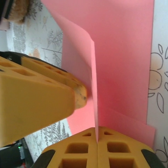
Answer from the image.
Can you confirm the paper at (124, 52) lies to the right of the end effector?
Yes.
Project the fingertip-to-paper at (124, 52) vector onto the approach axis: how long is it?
0.016 m.
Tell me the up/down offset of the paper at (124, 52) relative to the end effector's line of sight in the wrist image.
Up by 0.052 m.
